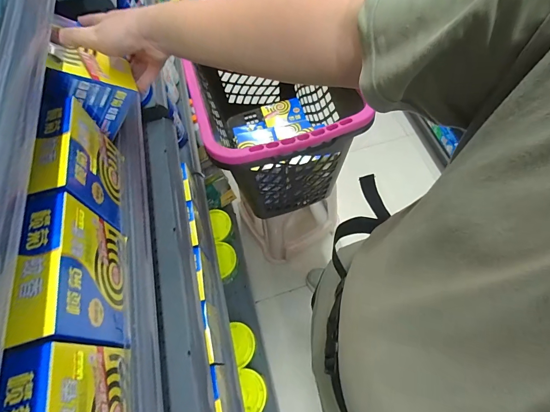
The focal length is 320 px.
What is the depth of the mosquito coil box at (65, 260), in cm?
33.4
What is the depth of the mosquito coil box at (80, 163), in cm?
40.4
